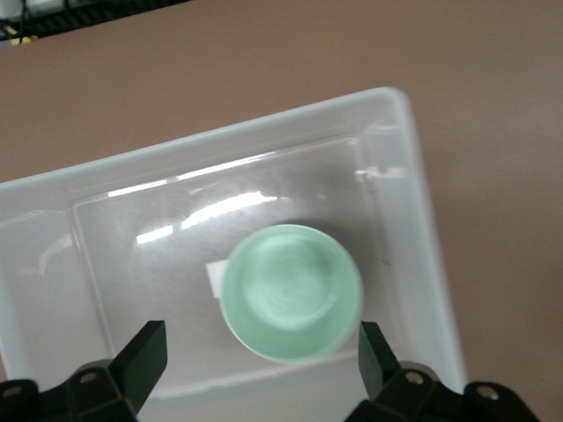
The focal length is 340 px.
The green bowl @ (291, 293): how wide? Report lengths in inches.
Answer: Around 5.2 inches across.
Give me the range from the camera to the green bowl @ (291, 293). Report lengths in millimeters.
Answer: Close to 342 millimeters.
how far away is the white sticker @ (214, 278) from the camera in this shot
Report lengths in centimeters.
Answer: 34.3 centimeters or so.
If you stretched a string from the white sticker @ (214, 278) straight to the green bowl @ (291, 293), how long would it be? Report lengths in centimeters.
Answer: 7.9 centimeters or so.
